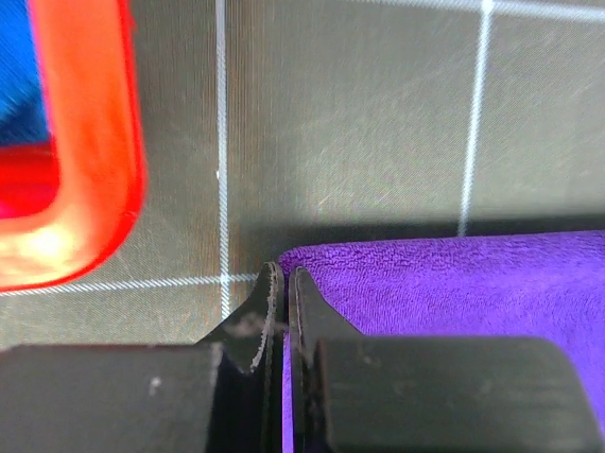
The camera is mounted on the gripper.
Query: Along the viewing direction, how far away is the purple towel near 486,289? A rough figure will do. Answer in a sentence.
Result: In camera coordinates, the purple towel near 486,289 has a depth of 17 centimetres.
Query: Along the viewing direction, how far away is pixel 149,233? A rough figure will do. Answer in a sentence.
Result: In camera coordinates, pixel 149,233 has a depth of 16 centimetres.
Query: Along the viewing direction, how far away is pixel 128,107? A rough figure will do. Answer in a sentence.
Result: In camera coordinates, pixel 128,107 has a depth of 7 centimetres.
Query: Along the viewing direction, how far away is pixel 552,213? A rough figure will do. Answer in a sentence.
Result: In camera coordinates, pixel 552,213 has a depth of 20 centimetres.
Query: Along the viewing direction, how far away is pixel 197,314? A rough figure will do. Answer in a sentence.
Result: In camera coordinates, pixel 197,314 has a depth of 17 centimetres.
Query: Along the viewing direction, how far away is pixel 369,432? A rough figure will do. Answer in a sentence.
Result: In camera coordinates, pixel 369,432 has a depth of 3 centimetres.
